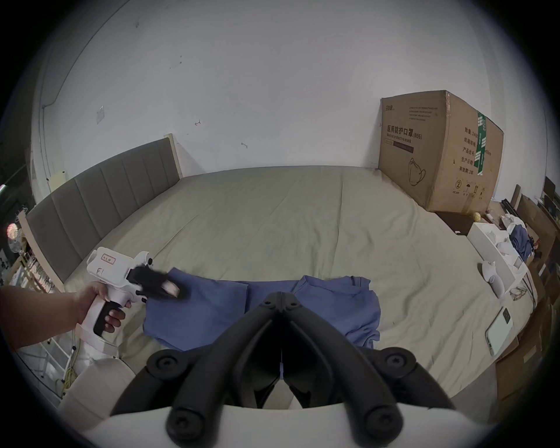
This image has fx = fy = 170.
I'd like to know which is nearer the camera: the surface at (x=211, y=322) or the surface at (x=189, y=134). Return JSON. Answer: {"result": "surface at (x=211, y=322)"}
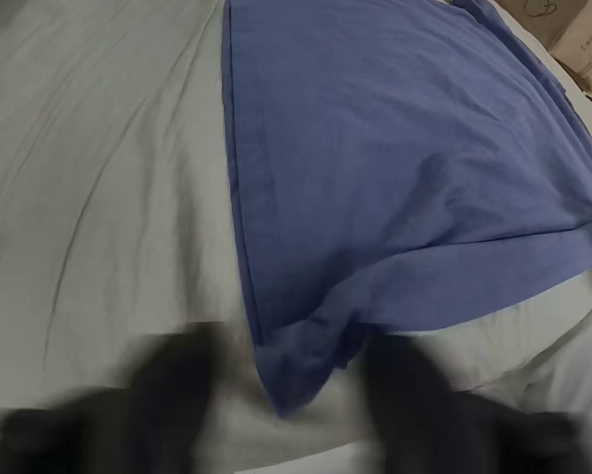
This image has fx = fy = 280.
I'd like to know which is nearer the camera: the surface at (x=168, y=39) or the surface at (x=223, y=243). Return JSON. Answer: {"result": "surface at (x=223, y=243)"}
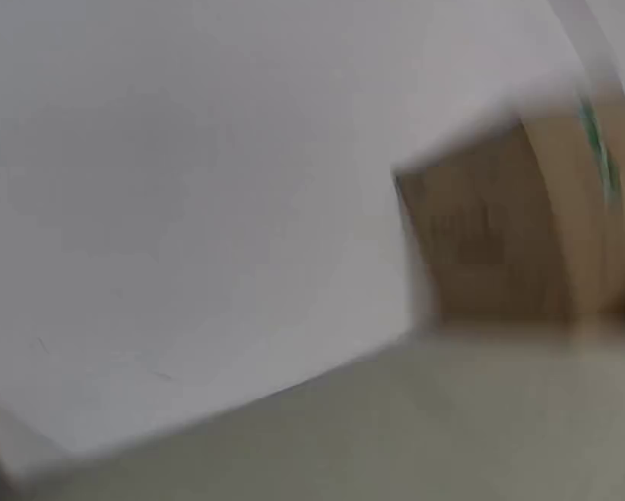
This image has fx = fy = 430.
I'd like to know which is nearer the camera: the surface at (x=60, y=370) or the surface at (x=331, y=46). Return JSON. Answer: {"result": "surface at (x=60, y=370)"}
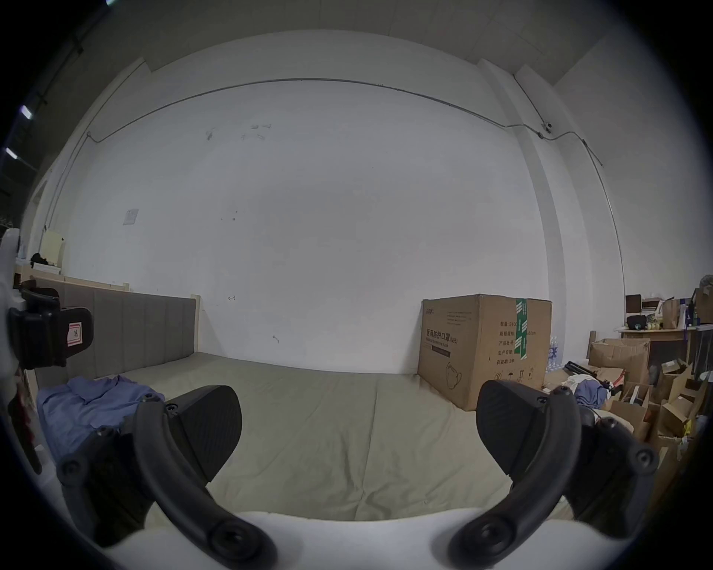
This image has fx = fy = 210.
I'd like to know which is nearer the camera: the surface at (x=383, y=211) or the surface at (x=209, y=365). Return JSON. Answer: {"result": "surface at (x=209, y=365)"}
